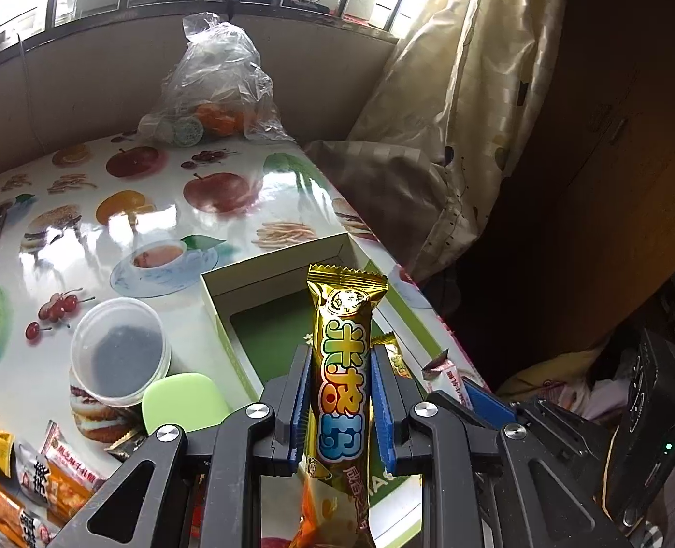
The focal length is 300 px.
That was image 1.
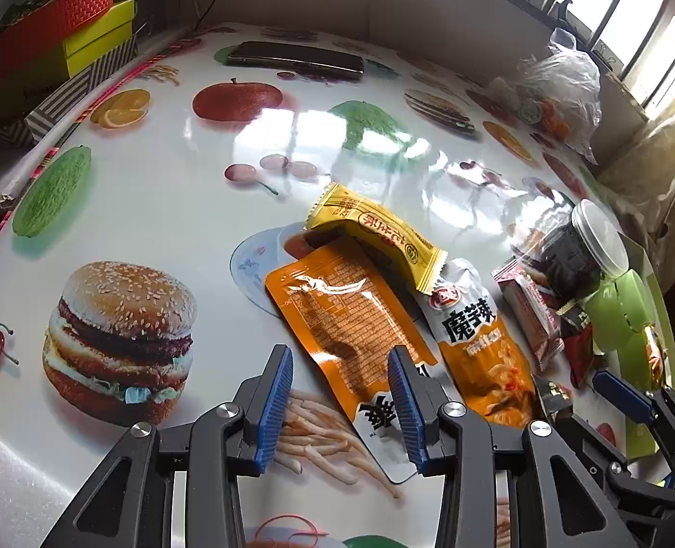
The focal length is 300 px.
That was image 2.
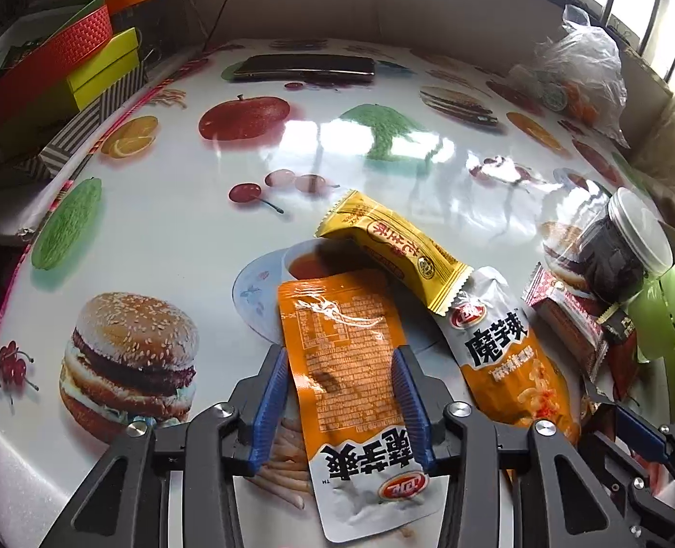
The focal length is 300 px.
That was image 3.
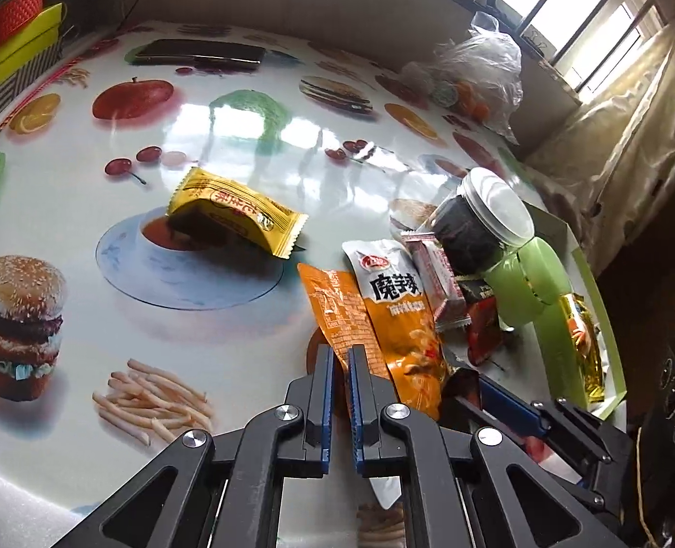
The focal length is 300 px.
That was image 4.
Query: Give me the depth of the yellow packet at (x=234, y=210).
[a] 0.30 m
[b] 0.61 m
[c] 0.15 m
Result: [c]
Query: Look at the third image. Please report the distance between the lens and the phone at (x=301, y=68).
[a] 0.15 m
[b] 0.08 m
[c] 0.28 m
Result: [c]
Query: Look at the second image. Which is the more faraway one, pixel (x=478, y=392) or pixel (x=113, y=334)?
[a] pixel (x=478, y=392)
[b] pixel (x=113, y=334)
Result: [a]
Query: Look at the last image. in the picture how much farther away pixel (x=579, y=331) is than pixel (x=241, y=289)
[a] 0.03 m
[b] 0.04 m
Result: [b]
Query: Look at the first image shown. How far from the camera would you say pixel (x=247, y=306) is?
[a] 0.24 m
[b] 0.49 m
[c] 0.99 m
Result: [a]
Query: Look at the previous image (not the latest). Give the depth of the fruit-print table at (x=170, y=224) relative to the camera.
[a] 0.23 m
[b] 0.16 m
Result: [b]
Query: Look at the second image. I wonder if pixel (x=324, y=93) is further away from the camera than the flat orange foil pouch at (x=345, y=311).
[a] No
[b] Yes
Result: [b]
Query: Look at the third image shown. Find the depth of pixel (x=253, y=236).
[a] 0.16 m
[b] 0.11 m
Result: [a]
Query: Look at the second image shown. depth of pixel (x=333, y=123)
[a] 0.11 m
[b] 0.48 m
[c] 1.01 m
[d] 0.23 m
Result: [d]
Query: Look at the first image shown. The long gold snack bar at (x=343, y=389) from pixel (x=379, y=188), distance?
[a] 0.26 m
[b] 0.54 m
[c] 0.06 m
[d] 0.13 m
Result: [b]
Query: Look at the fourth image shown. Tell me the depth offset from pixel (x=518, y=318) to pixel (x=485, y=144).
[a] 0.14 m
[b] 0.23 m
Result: [b]
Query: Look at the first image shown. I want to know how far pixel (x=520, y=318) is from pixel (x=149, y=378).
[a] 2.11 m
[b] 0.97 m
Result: [b]
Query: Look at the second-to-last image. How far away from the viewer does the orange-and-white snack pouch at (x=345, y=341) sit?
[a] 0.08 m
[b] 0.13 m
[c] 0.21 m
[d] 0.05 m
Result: [b]
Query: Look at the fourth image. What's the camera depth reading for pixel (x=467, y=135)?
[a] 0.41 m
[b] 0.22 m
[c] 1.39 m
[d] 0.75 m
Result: [a]
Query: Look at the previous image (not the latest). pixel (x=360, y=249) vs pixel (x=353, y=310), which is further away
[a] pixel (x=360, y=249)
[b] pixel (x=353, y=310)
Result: [a]
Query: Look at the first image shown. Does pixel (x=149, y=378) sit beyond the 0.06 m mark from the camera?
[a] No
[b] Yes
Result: [b]
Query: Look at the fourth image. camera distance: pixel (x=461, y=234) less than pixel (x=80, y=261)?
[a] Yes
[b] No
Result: [b]
